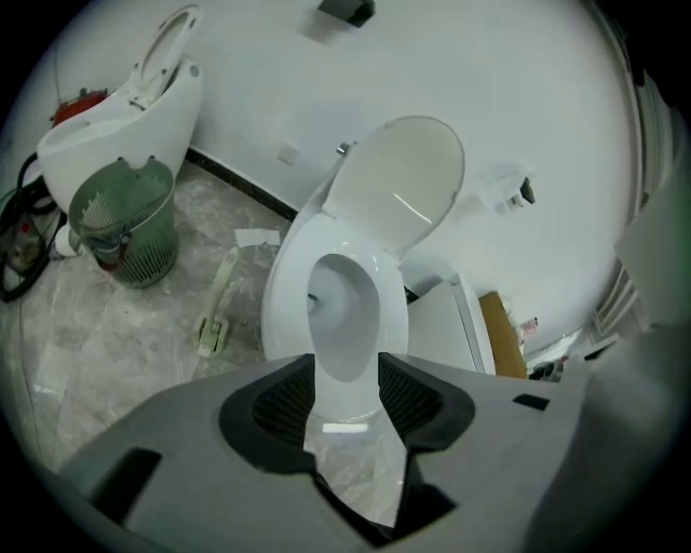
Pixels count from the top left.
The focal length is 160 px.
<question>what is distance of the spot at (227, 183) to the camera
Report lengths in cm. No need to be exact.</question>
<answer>Approx. 79 centimeters.</answer>
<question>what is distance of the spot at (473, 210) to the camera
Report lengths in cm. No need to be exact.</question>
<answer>Approx. 74 centimeters.</answer>
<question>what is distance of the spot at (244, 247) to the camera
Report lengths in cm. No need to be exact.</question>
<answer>Approx. 69 centimeters.</answer>
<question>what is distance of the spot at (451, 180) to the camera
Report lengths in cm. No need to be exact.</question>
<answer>Approx. 41 centimeters.</answer>
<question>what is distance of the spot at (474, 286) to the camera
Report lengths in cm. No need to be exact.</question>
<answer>Approx. 117 centimeters.</answer>
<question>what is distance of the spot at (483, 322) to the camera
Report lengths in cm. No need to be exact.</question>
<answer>Approx. 89 centimeters.</answer>
